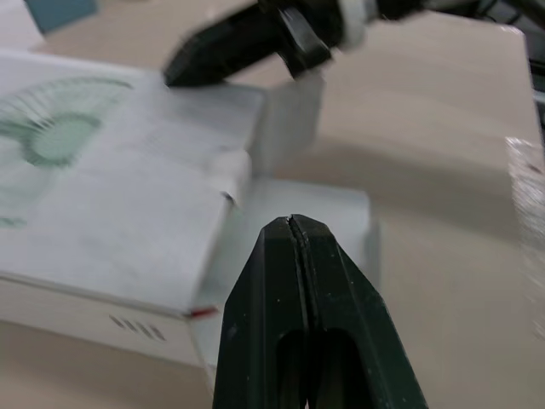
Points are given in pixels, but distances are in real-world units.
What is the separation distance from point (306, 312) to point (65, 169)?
148 mm

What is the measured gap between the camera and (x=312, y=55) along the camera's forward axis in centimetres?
17.2

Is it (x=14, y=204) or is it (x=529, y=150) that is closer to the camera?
(x=14, y=204)

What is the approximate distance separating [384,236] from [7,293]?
0.724 feet

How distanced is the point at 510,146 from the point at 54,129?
0.367m

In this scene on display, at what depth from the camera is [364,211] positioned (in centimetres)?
25.5

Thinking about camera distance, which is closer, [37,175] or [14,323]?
[37,175]

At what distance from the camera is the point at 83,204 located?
0.146 meters

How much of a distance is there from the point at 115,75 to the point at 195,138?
8.1 centimetres

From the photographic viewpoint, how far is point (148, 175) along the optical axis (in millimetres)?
157

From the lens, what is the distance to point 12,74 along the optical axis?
202 millimetres

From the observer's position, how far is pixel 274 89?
0.198m

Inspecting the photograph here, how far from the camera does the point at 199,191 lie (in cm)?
15.2

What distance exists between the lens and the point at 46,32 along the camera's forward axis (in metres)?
0.396

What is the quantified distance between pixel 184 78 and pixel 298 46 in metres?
0.070

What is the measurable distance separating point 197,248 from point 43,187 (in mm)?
80

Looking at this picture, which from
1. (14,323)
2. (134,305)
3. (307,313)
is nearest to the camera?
(307,313)

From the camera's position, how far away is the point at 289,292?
2.50 inches

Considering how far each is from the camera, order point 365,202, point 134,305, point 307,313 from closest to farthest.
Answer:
1. point 307,313
2. point 134,305
3. point 365,202

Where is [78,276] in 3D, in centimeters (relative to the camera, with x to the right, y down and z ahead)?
(-7.4, 2.6, 12.6)

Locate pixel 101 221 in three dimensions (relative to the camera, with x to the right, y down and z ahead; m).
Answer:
(-0.072, 0.006, 0.140)

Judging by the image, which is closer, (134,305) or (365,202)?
(134,305)

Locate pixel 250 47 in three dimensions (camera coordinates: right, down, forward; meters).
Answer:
(-0.013, -0.089, 0.186)
